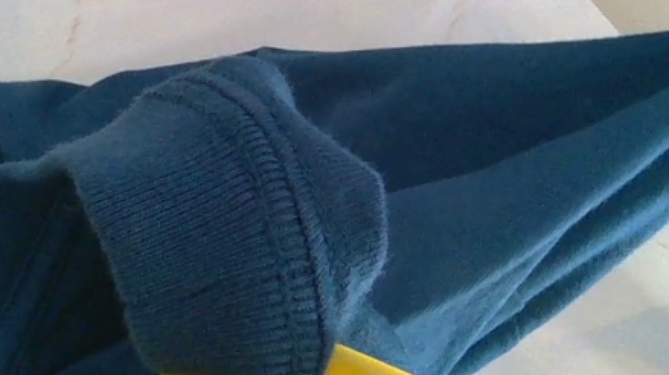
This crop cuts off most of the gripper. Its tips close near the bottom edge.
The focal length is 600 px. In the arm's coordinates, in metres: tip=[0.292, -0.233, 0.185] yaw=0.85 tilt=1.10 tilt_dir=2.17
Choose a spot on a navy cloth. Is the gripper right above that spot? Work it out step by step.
Navy cloth: pixel (270, 166)
Where the gripper would land: (286, 373)
Error right in the image ~ -0.017 m
Error up in the image ~ 0.015 m
Image right, in the arm's axes = (cos(yaw), sin(yaw)) = (cos(0.85), sin(0.85)) = (0.660, 0.751)
Image up, in the arm's axes = (-sin(yaw), cos(yaw)) = (-0.751, 0.660)
Move = error right * image right + error up * image up = -0.017 * (0.660, 0.751) + 0.015 * (-0.751, 0.660) = (-0.022, -0.003) m
New position = tip + move = (0.292, -0.233) + (-0.022, -0.003) = (0.270, -0.236) m
Length of the move = sqrt((-0.022)**2 + (-0.003)**2) = 0.022 m
Lined up (within 0.02 m)? 0.022 >= 0.02, so no
